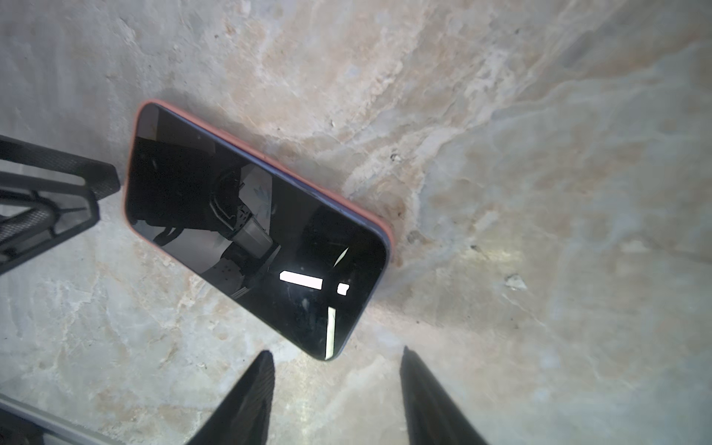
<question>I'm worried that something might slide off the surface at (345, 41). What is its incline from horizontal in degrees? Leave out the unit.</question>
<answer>0</answer>
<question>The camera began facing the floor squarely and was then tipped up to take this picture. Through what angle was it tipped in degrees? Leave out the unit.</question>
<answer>15</answer>
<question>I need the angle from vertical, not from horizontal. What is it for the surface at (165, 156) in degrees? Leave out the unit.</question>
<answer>88</answer>
